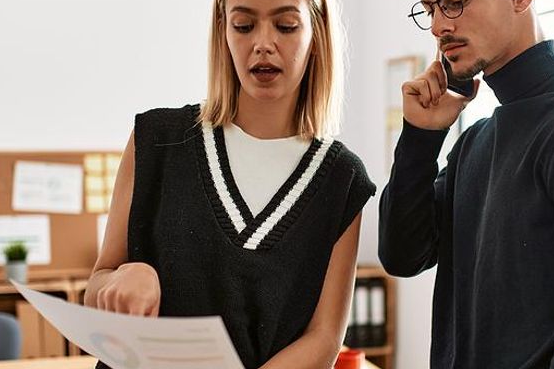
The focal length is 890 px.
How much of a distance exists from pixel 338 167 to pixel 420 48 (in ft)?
9.36

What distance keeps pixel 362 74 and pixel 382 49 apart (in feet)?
0.98

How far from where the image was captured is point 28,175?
4.59m

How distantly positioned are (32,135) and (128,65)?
0.60 metres

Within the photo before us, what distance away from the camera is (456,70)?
148cm

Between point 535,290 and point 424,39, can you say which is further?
point 424,39

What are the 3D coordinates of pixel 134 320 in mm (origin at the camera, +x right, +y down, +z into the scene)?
(-160, 153, 1011)

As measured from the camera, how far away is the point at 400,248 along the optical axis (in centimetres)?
157

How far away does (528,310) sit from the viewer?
1331 millimetres

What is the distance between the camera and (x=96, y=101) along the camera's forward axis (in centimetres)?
469

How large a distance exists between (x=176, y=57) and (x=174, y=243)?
3.48 meters

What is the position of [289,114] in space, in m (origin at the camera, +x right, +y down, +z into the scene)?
(0.02, -0.12, 1.55)

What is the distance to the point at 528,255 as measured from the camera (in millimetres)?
1325

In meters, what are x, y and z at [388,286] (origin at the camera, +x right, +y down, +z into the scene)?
(0.56, 0.52, 4.47)

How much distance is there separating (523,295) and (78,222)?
141 inches

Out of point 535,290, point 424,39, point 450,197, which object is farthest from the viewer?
point 424,39

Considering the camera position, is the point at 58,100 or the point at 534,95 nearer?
the point at 534,95

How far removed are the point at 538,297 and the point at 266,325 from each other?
42 cm

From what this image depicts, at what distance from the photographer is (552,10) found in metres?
3.34

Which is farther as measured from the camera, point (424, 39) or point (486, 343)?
point (424, 39)

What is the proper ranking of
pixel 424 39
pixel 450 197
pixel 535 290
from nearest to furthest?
pixel 535 290 < pixel 450 197 < pixel 424 39

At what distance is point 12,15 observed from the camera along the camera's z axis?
4.58 m

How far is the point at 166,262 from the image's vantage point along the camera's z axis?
140cm
